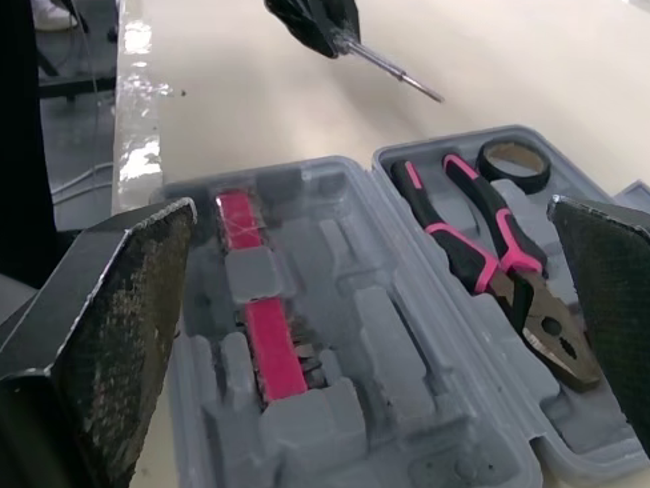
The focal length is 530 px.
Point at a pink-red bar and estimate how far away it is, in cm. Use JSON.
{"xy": [267, 326], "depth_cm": 22.1}
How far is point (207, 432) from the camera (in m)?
0.189
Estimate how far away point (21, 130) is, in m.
0.852
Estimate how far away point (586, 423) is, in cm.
19.8
